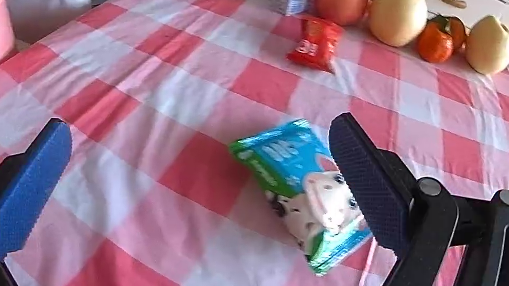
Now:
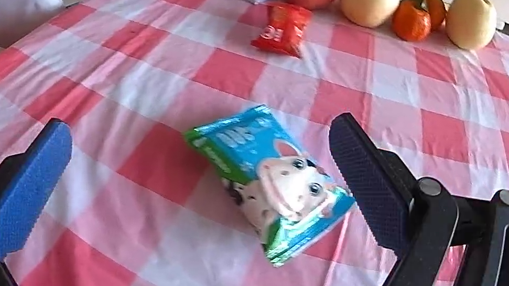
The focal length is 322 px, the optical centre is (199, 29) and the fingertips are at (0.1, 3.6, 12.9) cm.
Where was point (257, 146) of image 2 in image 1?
[302, 160]
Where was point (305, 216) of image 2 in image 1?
[344, 228]
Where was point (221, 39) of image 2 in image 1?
[256, 50]
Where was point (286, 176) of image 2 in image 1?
[329, 190]
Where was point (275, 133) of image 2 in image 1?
[316, 147]
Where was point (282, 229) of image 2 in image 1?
[325, 241]
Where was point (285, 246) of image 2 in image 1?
[326, 257]
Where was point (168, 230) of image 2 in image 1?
[212, 241]
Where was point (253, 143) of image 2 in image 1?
[298, 158]
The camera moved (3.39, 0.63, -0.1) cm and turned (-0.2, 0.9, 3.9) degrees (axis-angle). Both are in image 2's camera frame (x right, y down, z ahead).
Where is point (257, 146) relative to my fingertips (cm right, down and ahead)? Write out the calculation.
In image 1: (302, 160)
Lens distortion: too large to triangulate
Depth ≈ 20.1 cm
Right of the camera ≈ 3.8 cm
Down from the camera ≈ 7.8 cm
Offset = (right, down, depth) - fingertips = (3.8, 7.8, 20.1) - (0.1, 3.6, 12.9) = (3.7, 4.2, 7.2) cm
Between the fingers? no
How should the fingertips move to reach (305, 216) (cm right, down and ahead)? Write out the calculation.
In image 1: (344, 228)
Lens distortion: too large to triangulate
Depth ≈ 16.1 cm
Right of the camera ≈ 6.3 cm
Down from the camera ≈ 11.2 cm
Offset = (right, down, depth) - fingertips = (6.3, 11.2, 16.1) - (0.1, 3.6, 12.9) = (6.2, 7.6, 3.2) cm
Between the fingers? no
